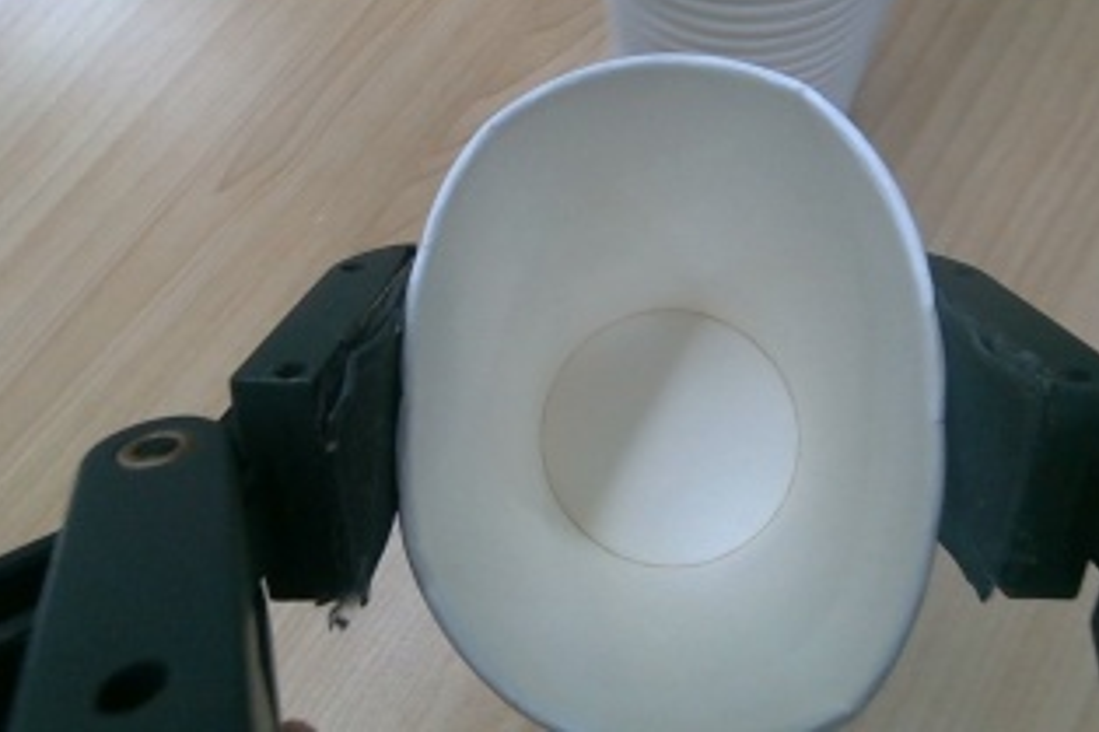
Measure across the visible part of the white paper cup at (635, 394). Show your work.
Real size ≈ 6.4 cm
Opposite edges: (407, 394), (939, 394)
Size in the image = 939 - 407 = 532 px
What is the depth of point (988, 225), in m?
0.209
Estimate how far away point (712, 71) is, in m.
0.098
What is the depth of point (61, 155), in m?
0.255
